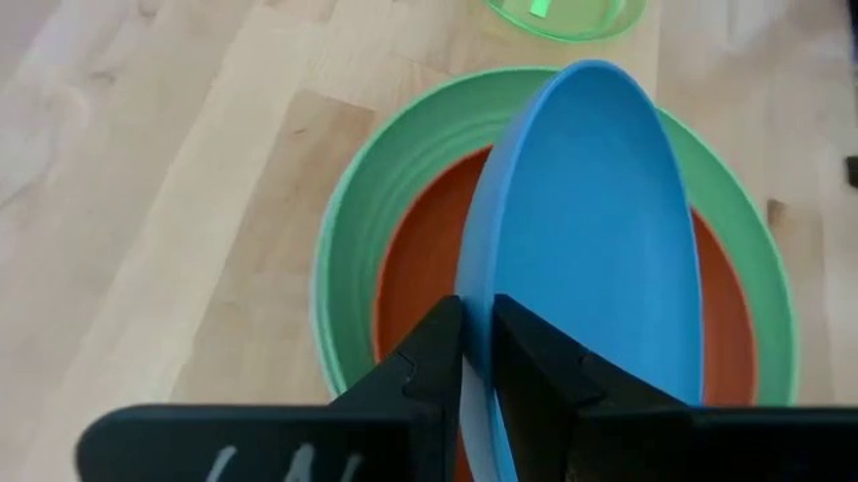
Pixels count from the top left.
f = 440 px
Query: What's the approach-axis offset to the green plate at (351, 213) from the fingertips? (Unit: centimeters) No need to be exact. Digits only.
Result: 10
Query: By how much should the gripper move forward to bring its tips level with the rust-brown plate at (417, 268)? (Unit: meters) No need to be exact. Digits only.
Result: 0.10
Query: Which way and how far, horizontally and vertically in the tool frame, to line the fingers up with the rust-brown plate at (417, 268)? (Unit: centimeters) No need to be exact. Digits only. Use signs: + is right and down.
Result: [-2, 3]
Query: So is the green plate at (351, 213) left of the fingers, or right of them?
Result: left
